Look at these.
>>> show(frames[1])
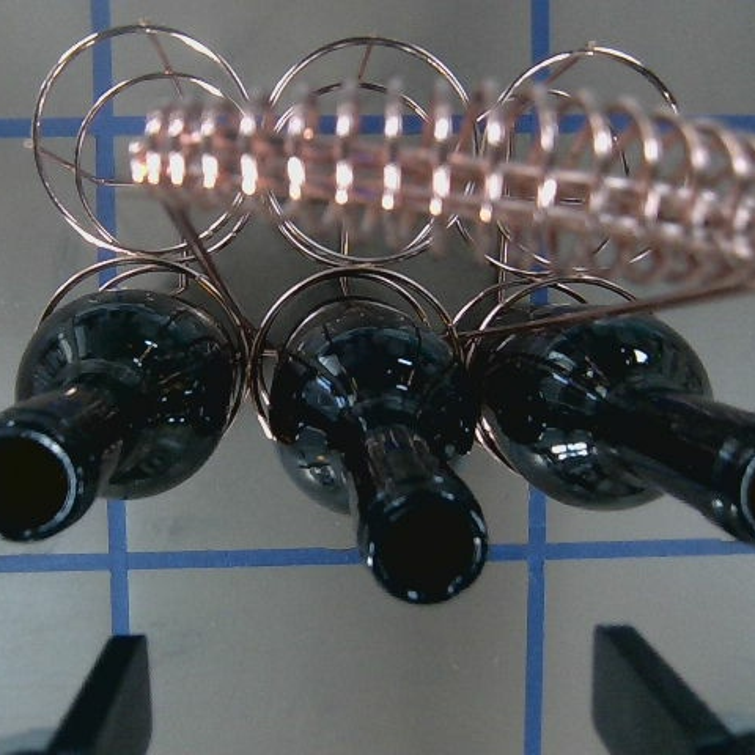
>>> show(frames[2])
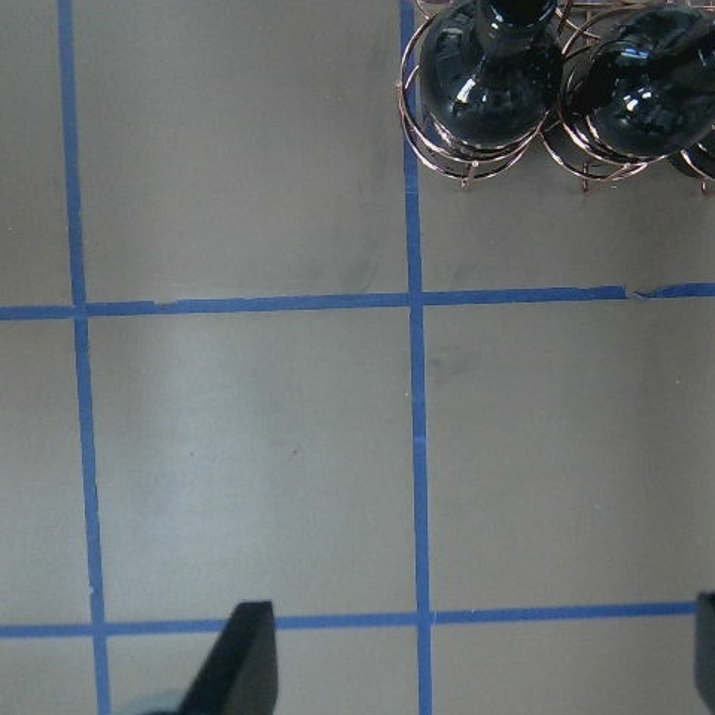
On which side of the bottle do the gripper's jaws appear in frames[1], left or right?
Right.

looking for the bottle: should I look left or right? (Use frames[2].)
Right.

